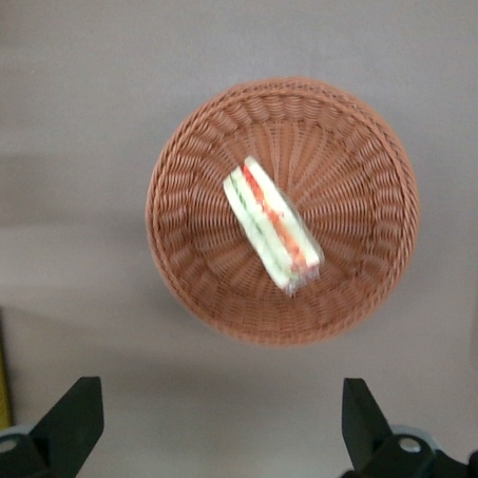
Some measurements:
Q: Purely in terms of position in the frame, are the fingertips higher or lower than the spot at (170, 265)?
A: lower
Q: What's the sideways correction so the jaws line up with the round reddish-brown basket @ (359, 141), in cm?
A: 12.5 centimetres right
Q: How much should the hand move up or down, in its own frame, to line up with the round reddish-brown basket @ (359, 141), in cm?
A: 12.3 centimetres up
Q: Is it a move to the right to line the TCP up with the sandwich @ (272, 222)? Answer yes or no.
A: yes
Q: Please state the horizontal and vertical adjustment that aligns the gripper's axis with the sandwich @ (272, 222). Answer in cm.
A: 3.0 centimetres right, 4.2 centimetres up
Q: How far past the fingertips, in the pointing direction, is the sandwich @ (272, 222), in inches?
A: 9.8 inches
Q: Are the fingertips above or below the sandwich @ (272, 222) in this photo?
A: below
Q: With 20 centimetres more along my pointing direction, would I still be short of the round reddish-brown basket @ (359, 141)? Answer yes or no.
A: yes
